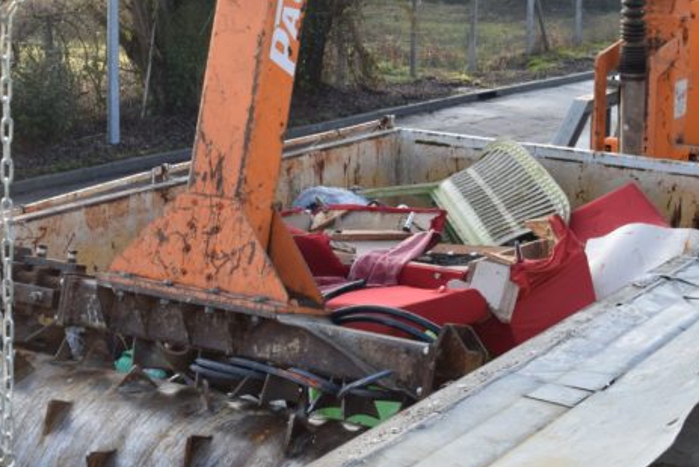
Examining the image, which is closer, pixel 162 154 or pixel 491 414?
pixel 491 414

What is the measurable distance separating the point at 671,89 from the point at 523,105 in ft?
40.0

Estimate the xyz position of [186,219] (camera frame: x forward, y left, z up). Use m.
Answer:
(4.54, 0.55, 0.05)

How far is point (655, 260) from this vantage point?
18.3 feet

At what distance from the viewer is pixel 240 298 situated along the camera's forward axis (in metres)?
4.39

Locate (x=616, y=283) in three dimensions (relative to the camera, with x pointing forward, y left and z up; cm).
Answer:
(549, -107, -20)

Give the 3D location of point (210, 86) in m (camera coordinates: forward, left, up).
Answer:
(4.62, 0.47, 0.50)

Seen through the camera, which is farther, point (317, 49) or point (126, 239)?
point (317, 49)

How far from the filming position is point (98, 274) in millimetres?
4621

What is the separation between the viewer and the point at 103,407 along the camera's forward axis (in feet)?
13.4

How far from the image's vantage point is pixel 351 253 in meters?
5.64

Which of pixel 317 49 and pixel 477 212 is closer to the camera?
pixel 477 212

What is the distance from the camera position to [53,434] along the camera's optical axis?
13.2ft

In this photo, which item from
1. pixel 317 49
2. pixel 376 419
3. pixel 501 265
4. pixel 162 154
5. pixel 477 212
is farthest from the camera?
pixel 317 49

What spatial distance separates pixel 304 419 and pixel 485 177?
2.96m

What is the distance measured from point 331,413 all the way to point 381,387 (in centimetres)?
18

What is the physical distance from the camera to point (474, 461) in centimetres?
311

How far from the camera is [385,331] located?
447 centimetres

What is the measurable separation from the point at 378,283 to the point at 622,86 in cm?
296

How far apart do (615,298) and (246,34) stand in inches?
58.9

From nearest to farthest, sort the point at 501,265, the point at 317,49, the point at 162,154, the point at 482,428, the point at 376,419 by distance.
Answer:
1. the point at 482,428
2. the point at 376,419
3. the point at 501,265
4. the point at 162,154
5. the point at 317,49

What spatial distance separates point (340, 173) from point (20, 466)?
3247mm

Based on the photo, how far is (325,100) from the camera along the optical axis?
60.0 ft
